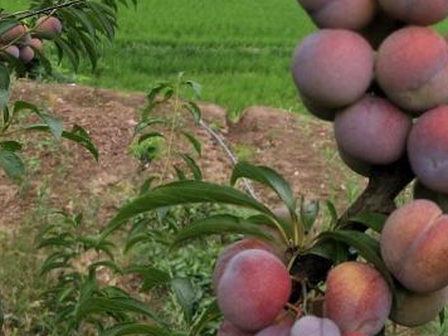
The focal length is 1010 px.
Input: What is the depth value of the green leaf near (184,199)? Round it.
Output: 53 cm.
